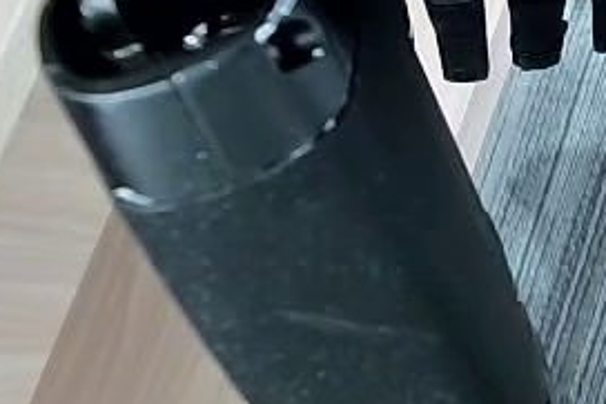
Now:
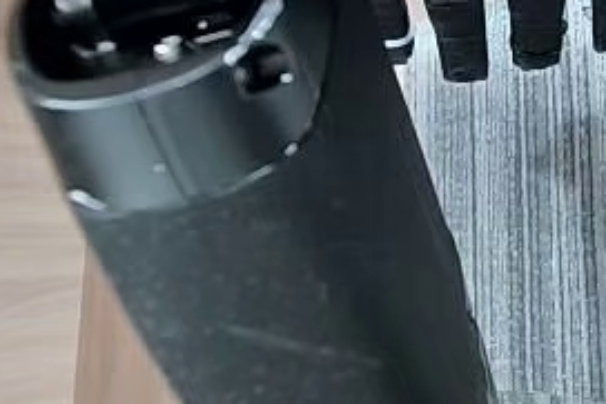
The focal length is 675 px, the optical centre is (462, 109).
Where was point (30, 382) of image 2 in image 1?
[72, 202]
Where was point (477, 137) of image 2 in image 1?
[574, 122]
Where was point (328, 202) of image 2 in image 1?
on the gripper
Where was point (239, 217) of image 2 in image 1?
on the gripper
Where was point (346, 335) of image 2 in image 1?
on the gripper
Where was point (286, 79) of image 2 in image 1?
moved
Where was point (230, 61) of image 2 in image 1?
moved
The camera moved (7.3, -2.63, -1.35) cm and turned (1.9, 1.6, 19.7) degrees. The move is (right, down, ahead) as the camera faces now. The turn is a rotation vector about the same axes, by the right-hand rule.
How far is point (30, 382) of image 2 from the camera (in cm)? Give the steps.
Same point in image 1: (72, 202)
Lens distortion: small
Without the rotation = (72, 202) rotated by (-1.9, -1.6, -19.7) degrees = (103, 359)
Parallax in x = 103 - 30 = 73 px
Pixels from centre = 103 - 462 = -359 px
Depth = (focal length * move right - pixels from centre * move ahead) / parallax = (675 * 7.3 - (-359) * (-1.35)) / 73 = (4927.5 - 484.65) / 73 = 4442.85 / 73 = 60.9 cm
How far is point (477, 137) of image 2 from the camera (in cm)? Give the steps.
Same point in image 1: (574, 122)
Lens distortion: small
Without the rotation = (574, 122) rotated by (-1.9, -1.6, -19.7) degrees = (557, 109)
Parallax in x = 557 - 477 = 80 px
Pixels from centre = 557 - 462 = 95 px
Depth = (focal length * move right - pixels from centre * move ahead) / parallax = (675 * 7.3 - 95 * (-1.35)) / 80 = (4927.5 - (-128.25)) / 80 = 5055.75 / 80 = 63.2 cm
